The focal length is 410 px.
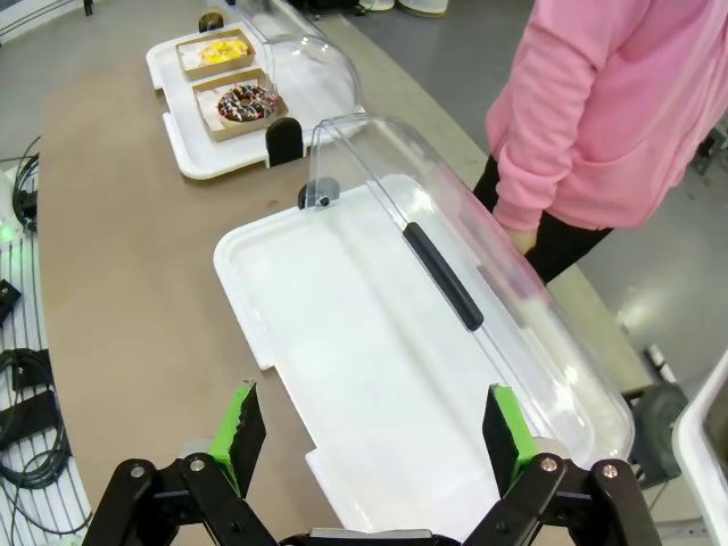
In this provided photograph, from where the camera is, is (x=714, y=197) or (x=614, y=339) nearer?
(x=614, y=339)

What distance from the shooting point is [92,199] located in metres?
0.52

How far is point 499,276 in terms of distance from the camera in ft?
1.05

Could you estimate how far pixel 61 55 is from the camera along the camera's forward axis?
2067 millimetres

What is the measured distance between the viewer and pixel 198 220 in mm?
526

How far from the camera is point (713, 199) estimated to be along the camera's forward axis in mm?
2272

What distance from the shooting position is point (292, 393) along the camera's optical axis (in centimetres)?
41.6

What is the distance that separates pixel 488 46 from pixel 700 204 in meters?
1.92

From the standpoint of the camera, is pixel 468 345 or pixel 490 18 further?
pixel 490 18

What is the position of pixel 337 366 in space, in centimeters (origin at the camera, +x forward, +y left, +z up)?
(45.0, 3.1, -9.4)

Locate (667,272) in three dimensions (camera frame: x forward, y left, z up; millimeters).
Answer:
(1816, -1643, 53)

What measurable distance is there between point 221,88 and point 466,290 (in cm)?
59.4

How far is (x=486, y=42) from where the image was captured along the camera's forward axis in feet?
8.49

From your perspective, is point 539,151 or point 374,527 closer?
point 374,527

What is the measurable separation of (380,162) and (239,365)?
0.873 feet

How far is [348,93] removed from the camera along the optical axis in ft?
1.96

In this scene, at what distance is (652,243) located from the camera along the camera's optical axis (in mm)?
1894

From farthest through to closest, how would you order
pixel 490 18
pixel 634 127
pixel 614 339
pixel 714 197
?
pixel 490 18 > pixel 714 197 > pixel 614 339 > pixel 634 127

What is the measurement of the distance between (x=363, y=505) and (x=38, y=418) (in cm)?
51.9

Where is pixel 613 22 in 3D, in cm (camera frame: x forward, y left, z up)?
(31.4, -26.2, 27.3)

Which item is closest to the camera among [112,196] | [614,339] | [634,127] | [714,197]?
[634,127]

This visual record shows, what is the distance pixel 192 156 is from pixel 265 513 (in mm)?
500

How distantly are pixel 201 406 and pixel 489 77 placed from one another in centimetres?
257.3
